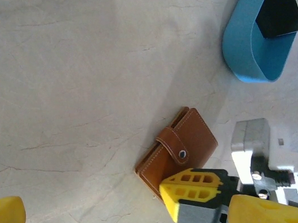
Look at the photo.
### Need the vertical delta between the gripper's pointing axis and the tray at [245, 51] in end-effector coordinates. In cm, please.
up 3.5

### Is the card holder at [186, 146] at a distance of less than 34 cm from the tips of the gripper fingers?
yes

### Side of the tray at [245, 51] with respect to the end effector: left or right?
right

